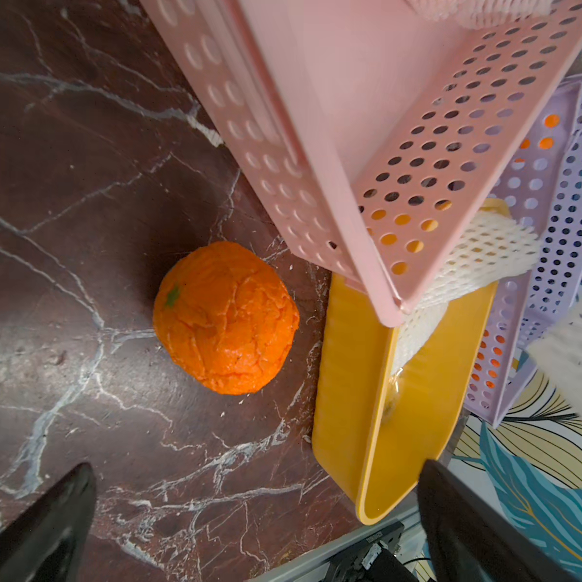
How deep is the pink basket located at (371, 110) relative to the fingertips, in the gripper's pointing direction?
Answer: 7.3 inches.
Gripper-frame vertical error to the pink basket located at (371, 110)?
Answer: 3.6 inches up.
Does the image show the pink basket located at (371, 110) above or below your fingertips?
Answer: Above.
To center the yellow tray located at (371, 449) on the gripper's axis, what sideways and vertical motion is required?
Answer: 3.1 inches right, 4.0 inches down.
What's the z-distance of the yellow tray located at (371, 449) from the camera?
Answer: 8.6 inches.
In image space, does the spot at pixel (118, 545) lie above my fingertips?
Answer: No.
